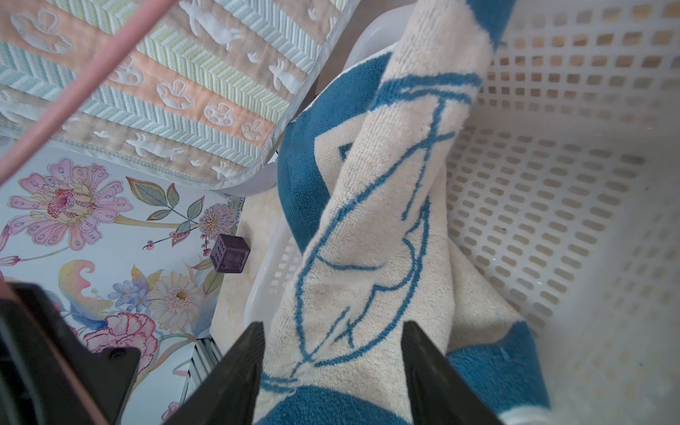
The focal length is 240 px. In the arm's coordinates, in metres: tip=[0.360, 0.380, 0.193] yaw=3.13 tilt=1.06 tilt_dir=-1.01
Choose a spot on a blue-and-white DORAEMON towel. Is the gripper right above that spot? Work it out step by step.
Blue-and-white DORAEMON towel: pixel (355, 266)
Going straight down, the gripper lands at: (452, 321)
Gap right in the image ≈ -0.012 m
Gap up in the image ≈ 0.031 m
Image right, in the arm's axes = (cos(yaw), sin(yaw)) = (cos(3.13), sin(3.13)) = (-1.000, 0.012)
Image up, in the arm's axes = (-sin(yaw), cos(yaw)) = (-0.012, -1.000)
Move = gap right · image right + gap up · image up = -0.012 · (-1.000, 0.012) + 0.031 · (-0.012, -1.000) = (0.012, -0.031) m
Target = tip + move = (0.360, 0.380) + (0.012, -0.031) = (0.372, 0.349) m
Length of the move = √(0.012² + (-0.031)²) = 0.033 m
Lined up (within 0.02 m)? 0.033 ≥ 0.02, so no
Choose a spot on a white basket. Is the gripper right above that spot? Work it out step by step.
White basket: pixel (563, 163)
Going straight down, the gripper lands at: (452, 321)
Gap right in the image ≈ 0.091 m
Gap up in the image ≈ 0.110 m
Image right, in the arm's axes = (cos(yaw), sin(yaw)) = (cos(3.13), sin(3.13)) = (-1.000, 0.012)
Image up, in the arm's axes = (-sin(yaw), cos(yaw)) = (-0.012, -1.000)
Move = gap right · image right + gap up · image up = 0.091 · (-1.000, 0.012) + 0.110 · (-0.012, -1.000) = (-0.092, -0.109) m
Target = tip + move = (0.360, 0.380) + (-0.092, -0.109) = (0.268, 0.271) m
Length of the move = √((-0.092)² + (-0.109)²) = 0.143 m
Lined up (within 0.02 m)? 0.143 ≥ 0.02, so no
